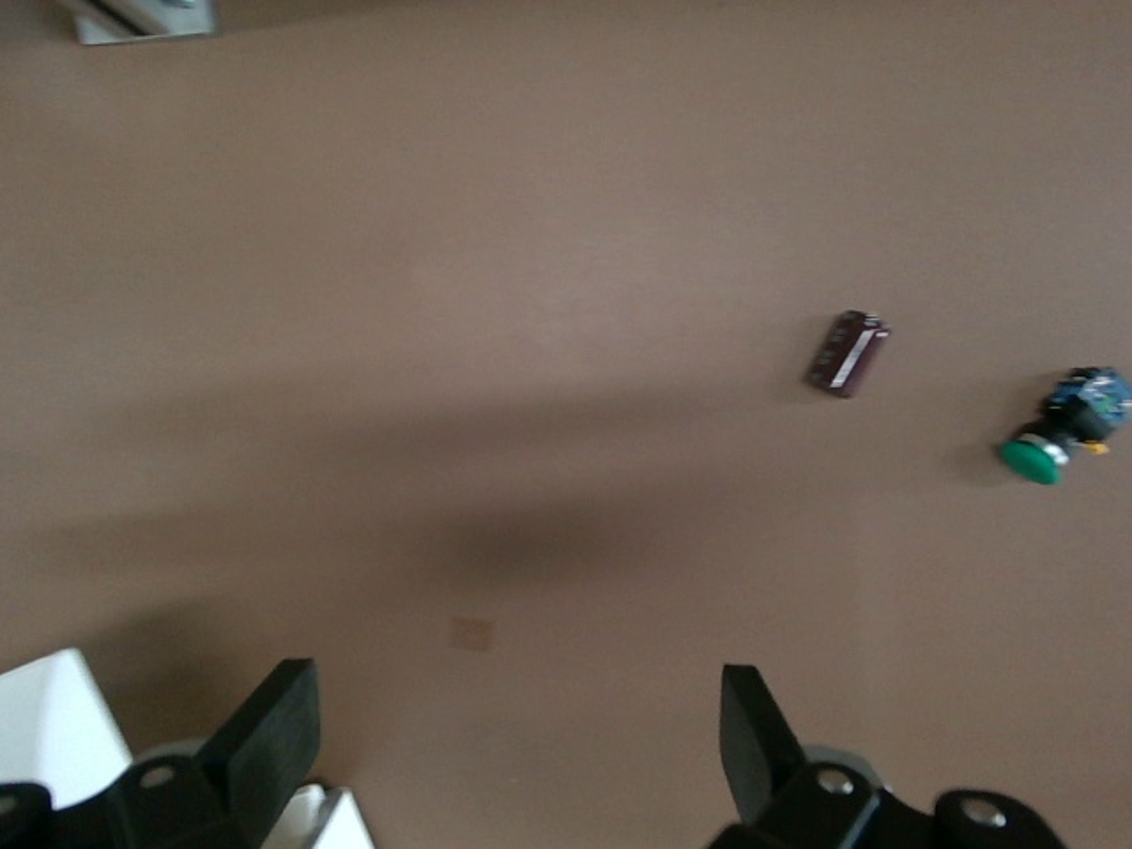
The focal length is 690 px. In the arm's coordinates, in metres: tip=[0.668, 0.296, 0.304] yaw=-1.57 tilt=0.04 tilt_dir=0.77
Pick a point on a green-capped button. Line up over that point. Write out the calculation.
Green-capped button: pixel (1060, 428)
Going straight down, the gripper lands at: (563, 476)
Error right in the picture ≈ 0.322 m
Error up in the picture ≈ 0.030 m
Picture right, in the arm's axes = (cos(yaw), sin(yaw)) = (cos(-1.57), sin(-1.57)) = (0.001, -1.000)
Picture up, in the arm's axes = (-sin(yaw), cos(yaw)) = (1.000, 0.001)
Move = error right * picture right + error up * picture up = 0.322 * (0.001, -1.000) + 0.030 * (1.000, 0.001) = (0.030, -0.322) m
Goal = tip + move = (0.668, 0.296) + (0.030, -0.322) = (0.698, -0.026) m
Distance to move = sqrt(0.030^2 + (-0.322)^2) = 0.323 m
Already lined up (within 0.02 m)? 0.323 >= 0.02, so no
